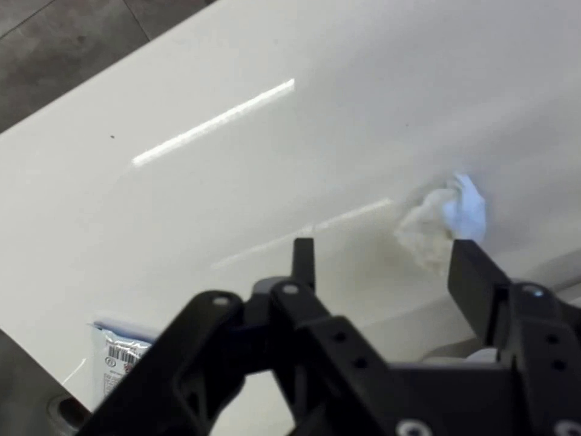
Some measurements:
For this image, is the spot at pixel column 189, row 217 less than 16 cm away from the camera? Write 1 for yes and 0 for no.
=> 0
In this picture, how far from the camera is the spot at pixel column 67, row 158, in cm? Digits only.
=> 24.0
Quick check: how far is the spot at pixel column 98, row 234 from the spot at pixel column 8, row 97, in cm? Digits only.
=> 103.4
